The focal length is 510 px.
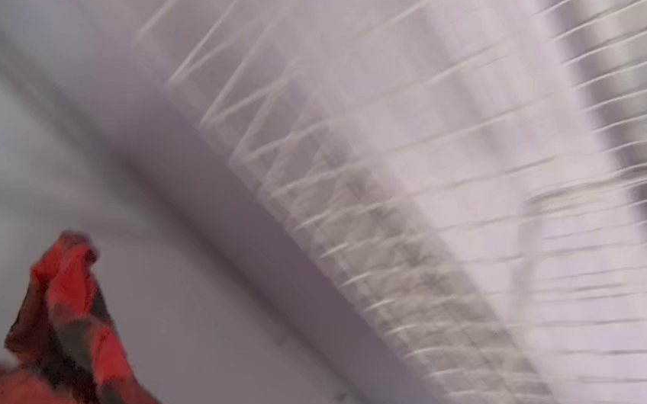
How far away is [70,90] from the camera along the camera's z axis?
41.7cm

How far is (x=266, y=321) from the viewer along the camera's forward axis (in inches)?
21.44

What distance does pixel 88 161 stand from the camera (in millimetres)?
430

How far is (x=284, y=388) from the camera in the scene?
545 mm

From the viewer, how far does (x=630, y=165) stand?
10.54 inches

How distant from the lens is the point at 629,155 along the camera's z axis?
0.868 ft

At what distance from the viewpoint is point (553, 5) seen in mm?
222

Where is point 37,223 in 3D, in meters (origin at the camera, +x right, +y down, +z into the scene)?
(-0.225, 0.017, 0.386)

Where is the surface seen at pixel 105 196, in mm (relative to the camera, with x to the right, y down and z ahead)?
(-191, -4, 435)

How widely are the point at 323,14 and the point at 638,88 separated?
0.156 metres

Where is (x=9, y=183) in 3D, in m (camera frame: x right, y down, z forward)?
(-0.241, -0.013, 0.378)

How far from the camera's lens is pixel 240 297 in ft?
1.719

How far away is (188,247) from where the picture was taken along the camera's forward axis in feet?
1.602
